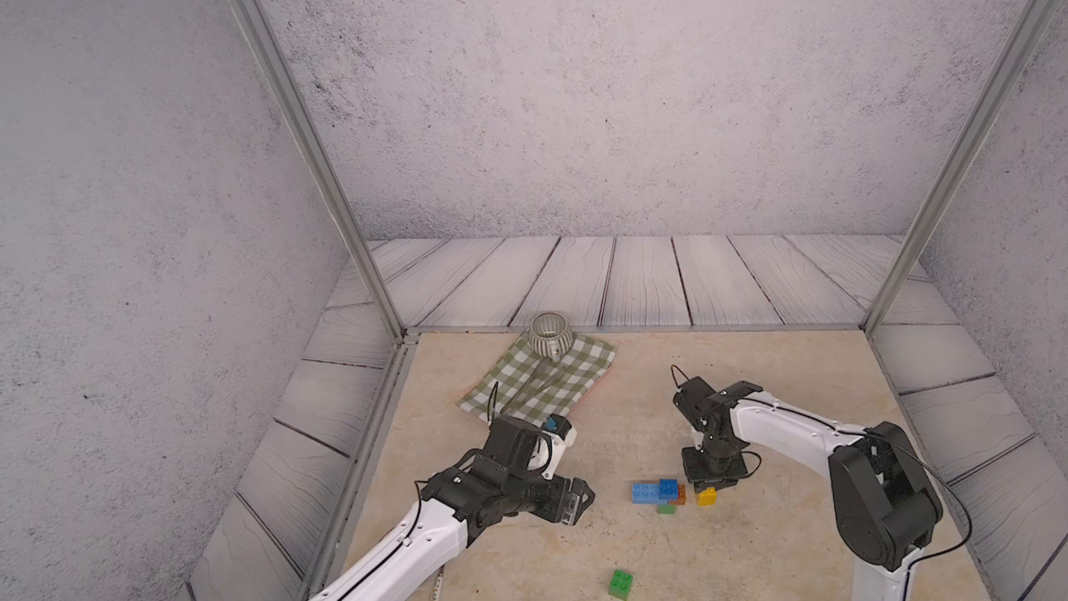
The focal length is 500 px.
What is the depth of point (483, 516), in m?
0.568
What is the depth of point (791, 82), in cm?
85.0
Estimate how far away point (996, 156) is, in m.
0.871
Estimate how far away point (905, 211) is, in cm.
103.2
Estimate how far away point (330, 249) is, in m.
0.996
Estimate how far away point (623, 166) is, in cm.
96.3
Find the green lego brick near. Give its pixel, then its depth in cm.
(620, 584), 81.2 cm
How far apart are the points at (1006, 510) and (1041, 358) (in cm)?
26.9
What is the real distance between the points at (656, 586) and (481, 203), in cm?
80.4
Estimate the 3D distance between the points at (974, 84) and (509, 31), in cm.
78.5
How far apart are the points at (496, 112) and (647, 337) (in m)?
0.590
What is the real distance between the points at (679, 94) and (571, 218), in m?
0.319
